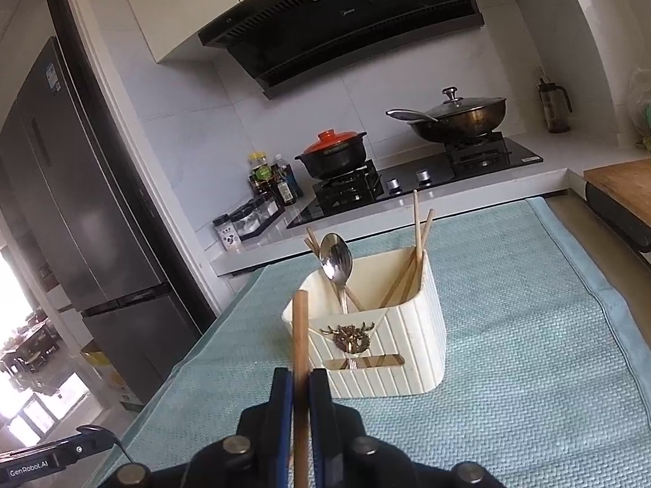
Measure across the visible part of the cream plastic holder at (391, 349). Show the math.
True size ~ 17.7 cm
Edges: (365, 256), (385, 396)
Size in pixels = sqrt((385 - 365)**2 + (396 - 256)**2) = 141 px
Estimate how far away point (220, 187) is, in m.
1.18
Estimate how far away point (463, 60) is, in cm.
94.4
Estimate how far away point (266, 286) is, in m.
0.85
